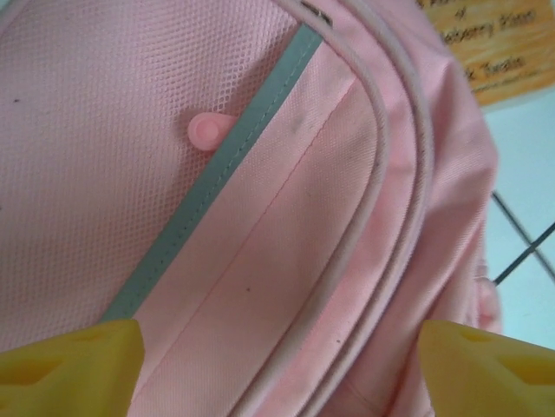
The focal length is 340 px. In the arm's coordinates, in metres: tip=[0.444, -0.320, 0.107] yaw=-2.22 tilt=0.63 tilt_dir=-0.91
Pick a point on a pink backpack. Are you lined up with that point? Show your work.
Pink backpack: pixel (280, 261)
Going straight down, the gripper lands at: (265, 318)
Gap right in the image: about 0.005 m
Gap up in the image: about 0.020 m
Image right, in the arm's axes = (cos(yaw), sin(yaw)) = (cos(-2.22), sin(-2.22)) = (-0.605, -0.797)
Image up, in the arm's axes = (-sin(yaw), cos(yaw)) = (0.797, -0.605)
Move = gap right * image right + gap up * image up = 0.005 * (-0.605, -0.797) + 0.020 * (0.797, -0.605) = (0.013, -0.016) m
Target = tip + move = (0.444, -0.320) + (0.013, -0.016) = (0.457, -0.336) m
Length of the move = sqrt(0.013^2 + (-0.016)^2) = 0.021 m
Lined up (within 0.02 m)? 0.021 >= 0.02, so no
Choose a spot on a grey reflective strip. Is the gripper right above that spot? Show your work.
Grey reflective strip: pixel (290, 67)
Going straight down, the gripper lands at: (265, 318)
Gap right in the image: about 0.006 m
Gap up in the image: about 0.088 m
Image right, in the arm's axes = (cos(yaw), sin(yaw)) = (cos(-2.22), sin(-2.22)) = (-0.605, -0.797)
Image up, in the arm's axes = (-sin(yaw), cos(yaw)) = (0.797, -0.605)
Move = gap right * image right + gap up * image up = 0.006 * (-0.605, -0.797) + 0.088 * (0.797, -0.605) = (0.067, -0.058) m
Target = tip + move = (0.444, -0.320) + (0.067, -0.058) = (0.511, -0.378) m
Length of the move = sqrt(0.067^2 + (-0.058)^2) = 0.089 m
Lined up (within 0.02 m)? 0.089 >= 0.02, so no
